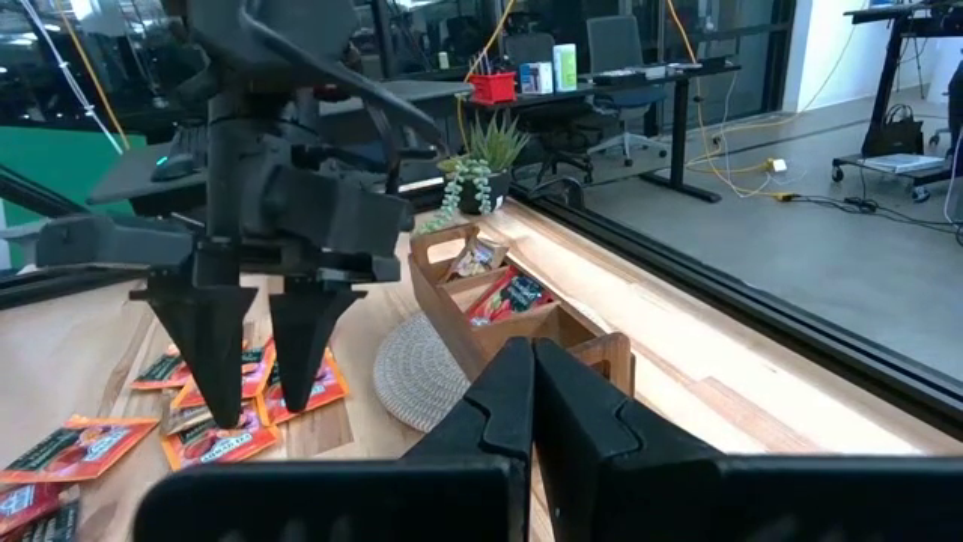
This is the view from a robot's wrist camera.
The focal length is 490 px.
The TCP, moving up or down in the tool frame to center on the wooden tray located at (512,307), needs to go 10.3 centimetres down.
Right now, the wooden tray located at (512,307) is 27.1 centimetres from the gripper tips.
